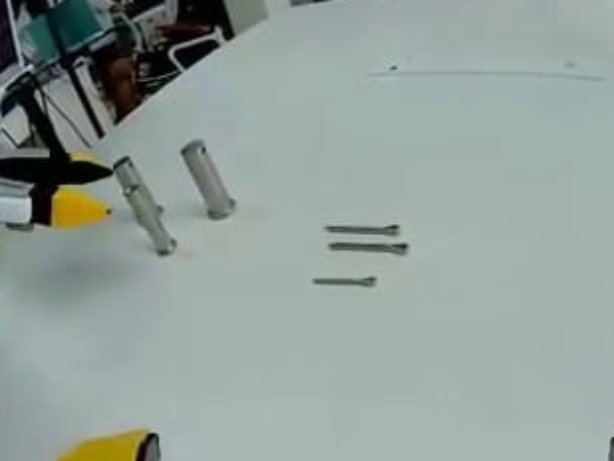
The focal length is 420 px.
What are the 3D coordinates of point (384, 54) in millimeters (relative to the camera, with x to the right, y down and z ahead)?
(103, -250, 551)

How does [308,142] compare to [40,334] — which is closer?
[40,334]

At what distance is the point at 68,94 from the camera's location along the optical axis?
179.8cm

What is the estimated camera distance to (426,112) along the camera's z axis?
0.388 metres

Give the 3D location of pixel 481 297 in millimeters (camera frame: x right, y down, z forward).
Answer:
(95, 36, 214)

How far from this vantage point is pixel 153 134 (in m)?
0.568

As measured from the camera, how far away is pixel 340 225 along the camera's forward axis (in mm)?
295

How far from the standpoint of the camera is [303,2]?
11.990 ft

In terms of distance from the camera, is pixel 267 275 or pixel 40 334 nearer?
pixel 267 275

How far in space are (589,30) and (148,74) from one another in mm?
2122

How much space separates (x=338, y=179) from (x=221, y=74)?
465mm

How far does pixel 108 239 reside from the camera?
0.383m

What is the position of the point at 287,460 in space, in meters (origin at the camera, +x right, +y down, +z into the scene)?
(-0.012, 0.108, 0.178)

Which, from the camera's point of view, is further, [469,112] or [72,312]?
[469,112]

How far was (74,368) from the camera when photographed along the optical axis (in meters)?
0.265

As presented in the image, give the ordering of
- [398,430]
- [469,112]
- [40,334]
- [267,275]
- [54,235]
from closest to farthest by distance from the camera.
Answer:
[398,430] < [267,275] < [40,334] < [469,112] < [54,235]

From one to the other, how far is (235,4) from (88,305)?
355.0 centimetres

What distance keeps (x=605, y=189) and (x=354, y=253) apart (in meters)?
0.187

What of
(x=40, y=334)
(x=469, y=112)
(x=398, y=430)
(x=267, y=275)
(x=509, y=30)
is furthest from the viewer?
(x=509, y=30)

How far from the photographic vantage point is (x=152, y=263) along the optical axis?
0.329 m

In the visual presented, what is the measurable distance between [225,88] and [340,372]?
0.531 meters

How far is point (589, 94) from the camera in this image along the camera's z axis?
0.347m

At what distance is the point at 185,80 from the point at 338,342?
674mm
